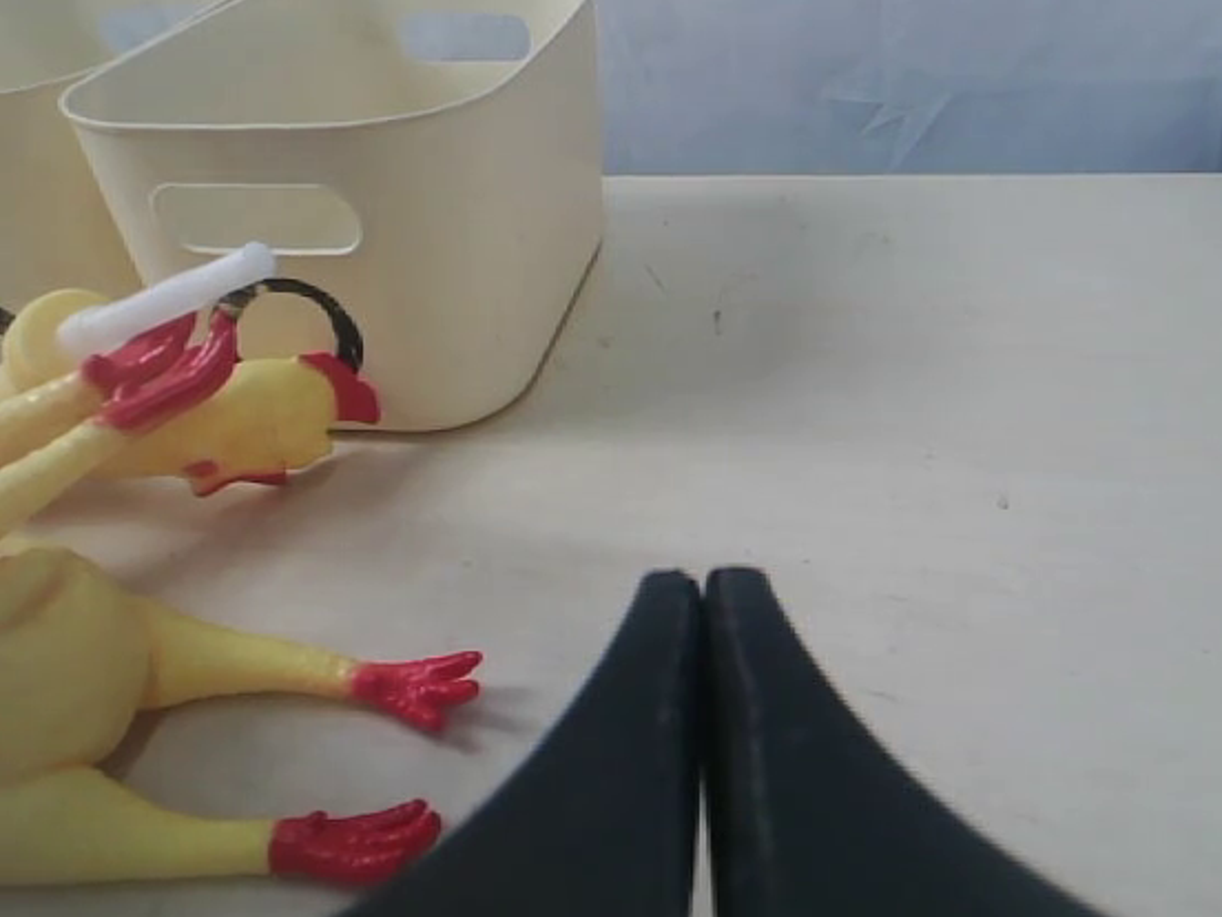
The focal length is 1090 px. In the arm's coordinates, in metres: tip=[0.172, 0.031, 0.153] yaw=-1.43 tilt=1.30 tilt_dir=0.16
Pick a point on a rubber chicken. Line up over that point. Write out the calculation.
Rubber chicken: at (94, 652)
Spot straight below the gripper: below the image
Error right in the image ≈ -0.174 m
Error up in the image ≈ 0.125 m
Image right, in the arm's axes = (cos(yaw), sin(yaw)) = (cos(-1.43), sin(-1.43)) = (0.140, -0.990)
Image up, in the arm's axes = (-sin(yaw), cos(yaw)) = (0.990, 0.140)
Move = error right × image right + error up × image up = -0.174 × (0.140, -0.990) + 0.125 × (0.990, 0.140) = (0.099, 0.190) m
New position = tip + move = (0.172, 0.031) + (0.099, 0.190) = (0.271, 0.221) m
Length of the move = √(0.099² + 0.190²) = 0.214 m
Lined up to begin with (within 0.02 m)? 0.214 ≥ 0.02, so no
